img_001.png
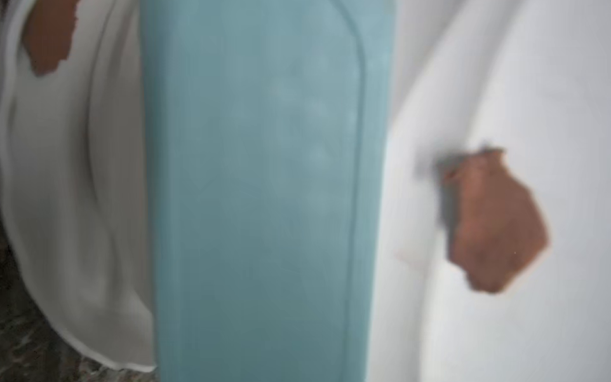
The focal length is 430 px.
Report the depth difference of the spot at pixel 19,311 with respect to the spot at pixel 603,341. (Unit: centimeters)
6.9 centimeters

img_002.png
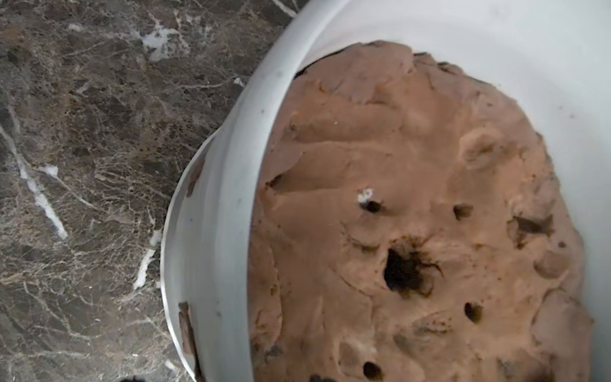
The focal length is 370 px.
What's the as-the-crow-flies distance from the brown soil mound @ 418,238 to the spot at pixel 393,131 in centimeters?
4.4 centimeters

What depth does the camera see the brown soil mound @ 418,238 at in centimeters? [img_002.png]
16.7 centimeters

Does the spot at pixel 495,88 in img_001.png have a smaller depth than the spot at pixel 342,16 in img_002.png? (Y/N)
Y

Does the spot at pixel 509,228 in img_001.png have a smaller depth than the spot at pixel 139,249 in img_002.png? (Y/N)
Y

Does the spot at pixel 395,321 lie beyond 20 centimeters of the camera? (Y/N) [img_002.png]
N

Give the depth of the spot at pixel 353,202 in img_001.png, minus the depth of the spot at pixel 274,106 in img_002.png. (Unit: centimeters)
-2.6 centimeters

